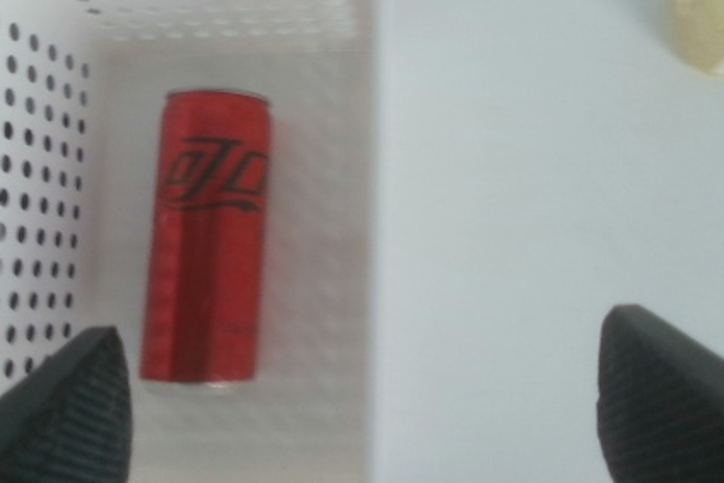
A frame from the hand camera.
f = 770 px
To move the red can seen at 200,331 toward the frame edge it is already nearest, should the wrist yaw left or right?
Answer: right
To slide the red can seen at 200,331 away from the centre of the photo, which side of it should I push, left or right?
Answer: right
